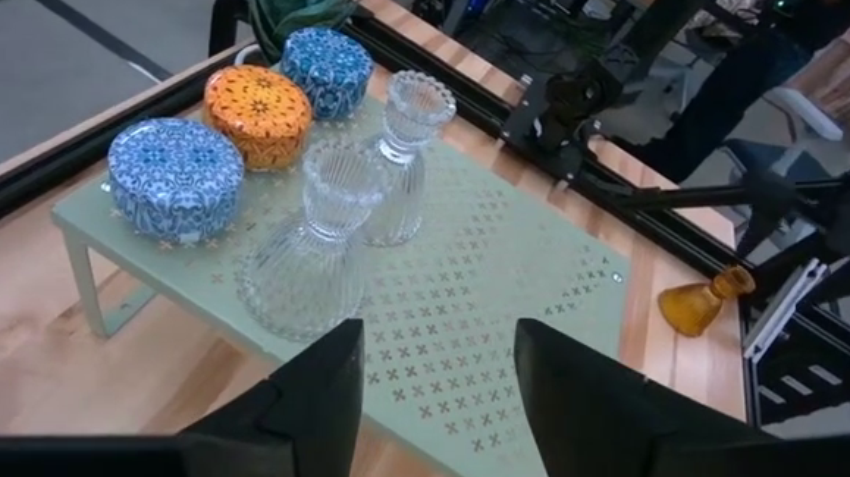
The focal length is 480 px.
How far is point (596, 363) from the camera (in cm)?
8.0
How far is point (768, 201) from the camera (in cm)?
49.9
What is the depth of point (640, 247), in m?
0.684
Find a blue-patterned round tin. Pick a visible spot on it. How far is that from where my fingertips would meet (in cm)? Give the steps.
Where the fingertips would meet: pixel (443, 344), depth: about 11.0 cm
Blue-patterned round tin: pixel (176, 162), depth: about 23.2 cm
Forward = object depth - fingertip depth = 23.2 - 11.0 = 12.2 cm
Right of the fingertips: about -11.9 cm
Down from the fingertips: about -6.8 cm
Total distance = sqrt(forward^2 + right^2 + down^2) = sqrt(12.2^2 + (-11.9)^2 + (-6.8)^2) = 18.3 cm
